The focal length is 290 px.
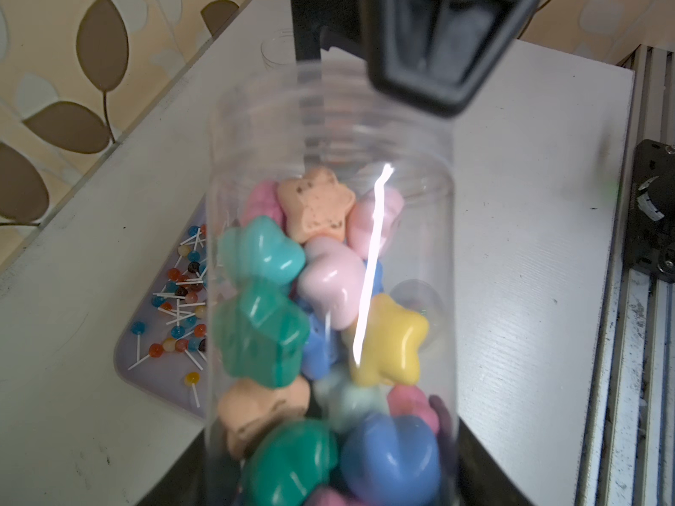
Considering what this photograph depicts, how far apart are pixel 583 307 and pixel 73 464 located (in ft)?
1.914

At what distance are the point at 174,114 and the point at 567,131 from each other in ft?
2.044

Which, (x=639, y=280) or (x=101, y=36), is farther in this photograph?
(x=101, y=36)

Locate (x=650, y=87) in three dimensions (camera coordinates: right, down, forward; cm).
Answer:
(50.2, -24.9, 45.5)

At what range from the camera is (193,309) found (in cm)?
34.5

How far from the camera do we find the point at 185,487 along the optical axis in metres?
0.061

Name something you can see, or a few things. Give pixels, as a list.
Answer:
- clear lidless jar [330,130]

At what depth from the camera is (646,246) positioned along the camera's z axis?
34.4 cm

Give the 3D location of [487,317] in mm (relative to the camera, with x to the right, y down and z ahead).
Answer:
(176, 71, 334)

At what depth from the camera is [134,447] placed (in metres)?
0.300

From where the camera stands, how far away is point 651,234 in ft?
1.146

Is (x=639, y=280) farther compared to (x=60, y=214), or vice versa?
(x=60, y=214)

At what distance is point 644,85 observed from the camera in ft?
1.504

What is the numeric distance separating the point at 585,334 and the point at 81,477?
22.06 inches

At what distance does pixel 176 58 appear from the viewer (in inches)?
20.71

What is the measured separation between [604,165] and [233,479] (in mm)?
552

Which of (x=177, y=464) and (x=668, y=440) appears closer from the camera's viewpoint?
(x=177, y=464)

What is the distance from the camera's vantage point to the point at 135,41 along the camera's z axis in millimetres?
458
